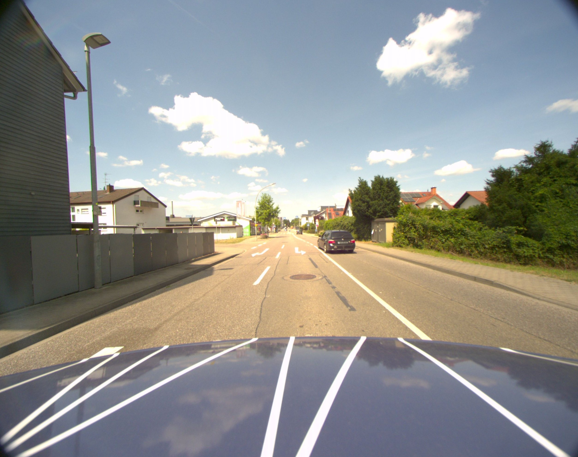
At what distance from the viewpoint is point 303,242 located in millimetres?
24276

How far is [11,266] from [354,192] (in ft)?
71.2

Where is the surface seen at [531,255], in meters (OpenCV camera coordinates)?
(13.55, 1.51, 11.47)

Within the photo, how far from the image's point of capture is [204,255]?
42.0 feet

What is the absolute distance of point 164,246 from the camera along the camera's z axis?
8.89 meters

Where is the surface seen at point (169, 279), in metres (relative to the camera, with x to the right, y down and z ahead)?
(-4.16, 1.79, 7.42)

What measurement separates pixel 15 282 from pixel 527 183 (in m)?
22.9

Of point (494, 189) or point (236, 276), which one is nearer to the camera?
point (236, 276)

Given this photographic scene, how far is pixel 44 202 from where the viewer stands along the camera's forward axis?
723cm

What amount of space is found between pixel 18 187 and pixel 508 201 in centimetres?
2372

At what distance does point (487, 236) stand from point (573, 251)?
13.3ft

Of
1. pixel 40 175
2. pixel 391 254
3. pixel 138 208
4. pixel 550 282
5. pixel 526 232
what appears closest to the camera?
pixel 550 282

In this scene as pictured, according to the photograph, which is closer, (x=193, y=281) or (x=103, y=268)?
(x=103, y=268)

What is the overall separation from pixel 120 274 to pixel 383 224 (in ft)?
57.4

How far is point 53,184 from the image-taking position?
7.52 metres

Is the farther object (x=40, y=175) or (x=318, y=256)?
(x=318, y=256)

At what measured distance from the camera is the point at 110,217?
125 ft

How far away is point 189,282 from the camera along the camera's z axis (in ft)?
24.3

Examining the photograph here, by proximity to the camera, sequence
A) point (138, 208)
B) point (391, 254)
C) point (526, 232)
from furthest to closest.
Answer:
point (138, 208) > point (526, 232) > point (391, 254)

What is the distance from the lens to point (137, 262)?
24.2 feet

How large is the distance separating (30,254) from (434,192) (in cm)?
4841

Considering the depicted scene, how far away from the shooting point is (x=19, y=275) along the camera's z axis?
167 inches

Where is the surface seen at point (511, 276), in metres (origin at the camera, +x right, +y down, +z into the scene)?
(6.68, 1.44, 6.15)
